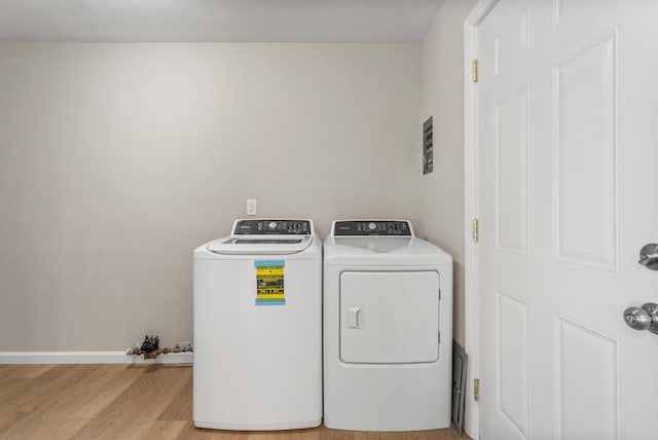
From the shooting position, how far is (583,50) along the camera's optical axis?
1.02m

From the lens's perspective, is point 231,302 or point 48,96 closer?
point 231,302

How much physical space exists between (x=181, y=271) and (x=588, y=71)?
2.50 meters

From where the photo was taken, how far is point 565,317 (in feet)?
3.67

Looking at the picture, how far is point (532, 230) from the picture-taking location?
50.8 inches

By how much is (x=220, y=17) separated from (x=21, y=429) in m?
2.45

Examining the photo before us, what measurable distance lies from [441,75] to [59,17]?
91.7 inches

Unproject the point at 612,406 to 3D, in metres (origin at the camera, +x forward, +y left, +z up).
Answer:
(0.94, -0.71, -0.47)

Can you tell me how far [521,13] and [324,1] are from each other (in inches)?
45.7

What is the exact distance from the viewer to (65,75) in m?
2.61

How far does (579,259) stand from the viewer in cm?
106

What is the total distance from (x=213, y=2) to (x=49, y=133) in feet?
4.97

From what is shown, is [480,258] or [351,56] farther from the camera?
[351,56]

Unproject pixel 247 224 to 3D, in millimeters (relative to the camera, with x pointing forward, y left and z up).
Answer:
(2428, 530, -30)

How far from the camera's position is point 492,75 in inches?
62.1

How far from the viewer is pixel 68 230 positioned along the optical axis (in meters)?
2.63

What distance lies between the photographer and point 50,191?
262 cm

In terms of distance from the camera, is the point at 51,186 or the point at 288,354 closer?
the point at 288,354

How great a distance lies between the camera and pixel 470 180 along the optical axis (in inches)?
69.0

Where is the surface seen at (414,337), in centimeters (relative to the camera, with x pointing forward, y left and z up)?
(180, -41, -57)

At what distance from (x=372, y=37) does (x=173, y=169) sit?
1642mm
